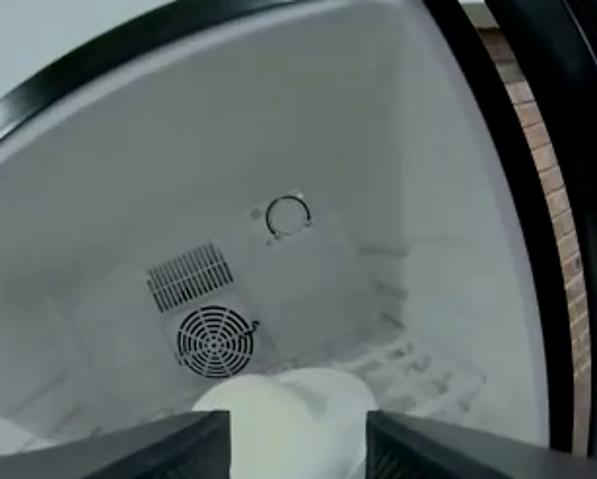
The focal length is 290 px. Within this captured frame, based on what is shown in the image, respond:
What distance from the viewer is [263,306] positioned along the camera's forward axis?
295 mm

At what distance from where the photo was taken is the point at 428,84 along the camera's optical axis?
11.1 centimetres

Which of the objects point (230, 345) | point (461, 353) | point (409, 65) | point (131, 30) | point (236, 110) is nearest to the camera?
point (131, 30)

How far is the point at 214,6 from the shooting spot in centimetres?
9.3

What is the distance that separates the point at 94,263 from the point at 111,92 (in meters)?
0.26

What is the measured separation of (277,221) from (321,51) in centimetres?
19.6

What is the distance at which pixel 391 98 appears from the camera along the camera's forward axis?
13.2 cm

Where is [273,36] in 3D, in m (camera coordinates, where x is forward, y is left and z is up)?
(0.101, 0.009, 0.077)

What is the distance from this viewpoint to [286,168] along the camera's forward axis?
29.8 centimetres

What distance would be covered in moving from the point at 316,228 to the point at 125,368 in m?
0.26

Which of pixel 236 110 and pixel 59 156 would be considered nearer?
pixel 59 156

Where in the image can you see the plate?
(280, 446)

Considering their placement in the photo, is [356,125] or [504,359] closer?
[504,359]

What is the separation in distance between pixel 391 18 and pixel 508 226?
0.319 feet

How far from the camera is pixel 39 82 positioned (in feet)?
0.28

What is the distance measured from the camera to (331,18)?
10.3 centimetres

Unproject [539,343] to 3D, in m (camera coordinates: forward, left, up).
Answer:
(0.107, -0.110, -0.044)

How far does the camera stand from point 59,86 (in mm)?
86
